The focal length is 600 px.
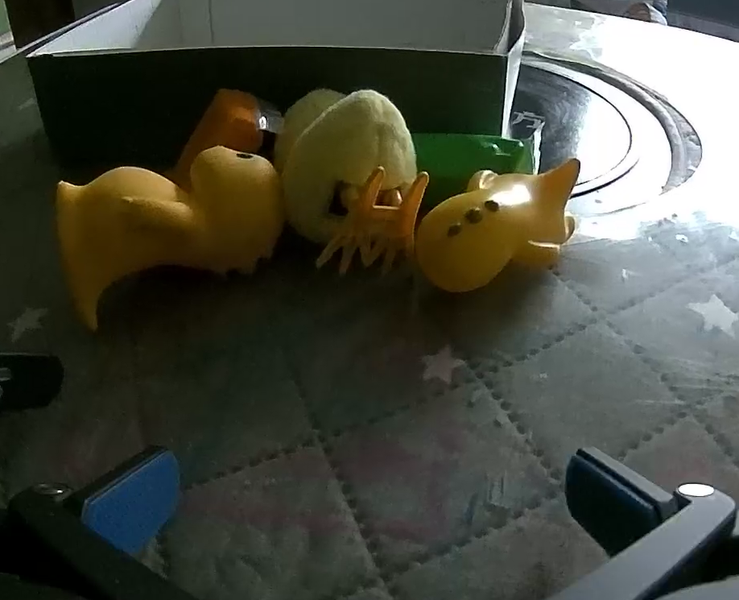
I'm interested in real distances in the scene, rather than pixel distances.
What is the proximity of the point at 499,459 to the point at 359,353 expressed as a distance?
0.205ft

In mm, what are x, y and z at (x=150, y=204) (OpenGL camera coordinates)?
(-79, 35, -205)

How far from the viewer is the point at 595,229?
258mm

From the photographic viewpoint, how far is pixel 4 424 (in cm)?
18.7

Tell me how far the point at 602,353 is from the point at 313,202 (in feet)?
0.40

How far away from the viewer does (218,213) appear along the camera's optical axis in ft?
0.72

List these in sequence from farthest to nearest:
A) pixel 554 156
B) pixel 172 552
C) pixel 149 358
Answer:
pixel 554 156, pixel 149 358, pixel 172 552

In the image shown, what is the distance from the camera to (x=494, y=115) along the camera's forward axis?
10.48 inches

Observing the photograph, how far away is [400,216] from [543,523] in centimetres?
11.9

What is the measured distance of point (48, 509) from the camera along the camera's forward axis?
78mm

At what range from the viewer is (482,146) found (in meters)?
0.25

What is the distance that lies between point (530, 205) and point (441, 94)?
80 mm

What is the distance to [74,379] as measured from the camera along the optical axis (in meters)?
0.20

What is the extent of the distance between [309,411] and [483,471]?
0.191 ft

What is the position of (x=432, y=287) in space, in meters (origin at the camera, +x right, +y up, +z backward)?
(0.025, 0.005, -0.233)

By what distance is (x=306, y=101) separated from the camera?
0.26 m

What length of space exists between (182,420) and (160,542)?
0.04m

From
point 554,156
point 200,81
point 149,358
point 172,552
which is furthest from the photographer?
point 554,156

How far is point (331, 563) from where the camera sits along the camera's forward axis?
14.9cm

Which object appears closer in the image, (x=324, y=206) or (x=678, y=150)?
(x=324, y=206)

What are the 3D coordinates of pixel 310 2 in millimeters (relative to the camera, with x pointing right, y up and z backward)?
(-46, 231, -425)

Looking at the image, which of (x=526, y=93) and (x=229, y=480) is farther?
(x=526, y=93)

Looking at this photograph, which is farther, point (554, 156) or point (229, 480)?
point (554, 156)
